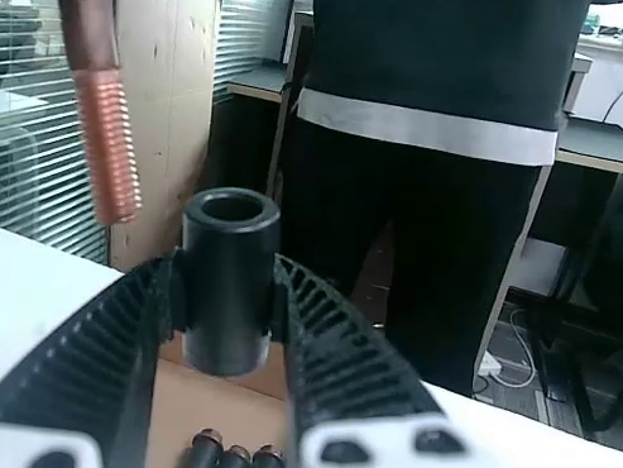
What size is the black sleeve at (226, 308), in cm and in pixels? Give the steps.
Real size ≈ 4.6 cm
Opposite edges: (222, 376), (234, 188)
Size in the image = √((234 - 222)² + (376 - 188)²) = 188 px
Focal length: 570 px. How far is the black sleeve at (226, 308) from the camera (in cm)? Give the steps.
Distance = focal length · real size / size in the image = 570 · 4.6 / 188 = 13.9 cm
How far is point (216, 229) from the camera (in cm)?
12.4
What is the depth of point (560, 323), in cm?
202.5
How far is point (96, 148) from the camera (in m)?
0.120
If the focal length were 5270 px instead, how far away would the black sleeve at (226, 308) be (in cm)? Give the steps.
Distance = focal length · real size / size in the image = 5270 · 4.6 / 188 = 128.9 cm
